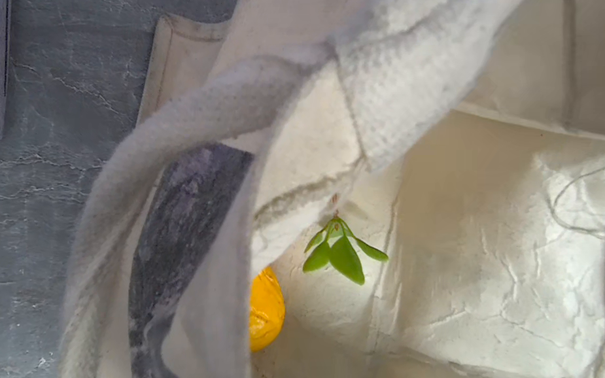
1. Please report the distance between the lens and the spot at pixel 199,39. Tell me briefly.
About 327mm from the camera.
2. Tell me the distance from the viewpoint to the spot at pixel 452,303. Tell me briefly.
Estimated at 303mm.
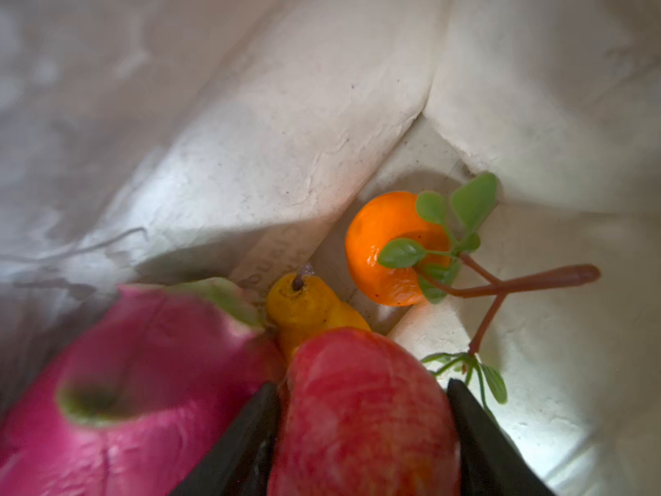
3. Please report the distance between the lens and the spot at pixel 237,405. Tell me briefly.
About 94mm from the camera.
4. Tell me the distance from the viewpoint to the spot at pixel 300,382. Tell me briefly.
Estimated at 76mm.
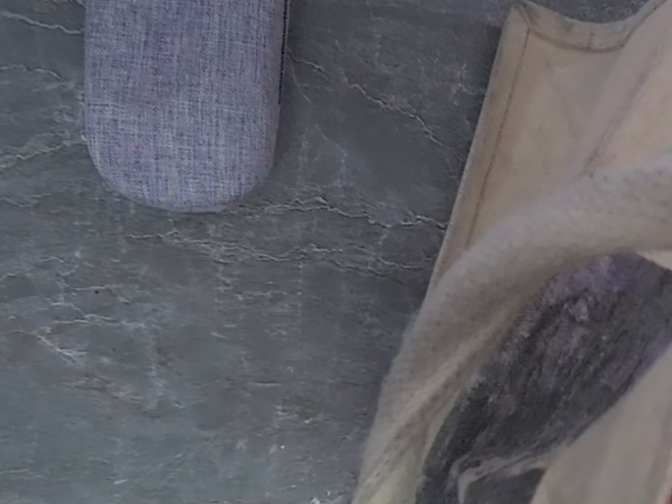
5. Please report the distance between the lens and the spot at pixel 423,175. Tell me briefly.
About 319mm from the camera.
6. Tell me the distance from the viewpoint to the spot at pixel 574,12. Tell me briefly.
Estimated at 330mm.
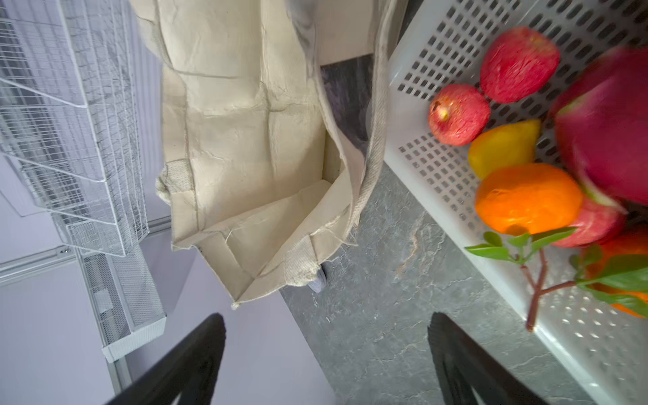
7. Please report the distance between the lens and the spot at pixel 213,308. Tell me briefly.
About 662mm from the camera.
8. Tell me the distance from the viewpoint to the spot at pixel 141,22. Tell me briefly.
Estimated at 222mm.
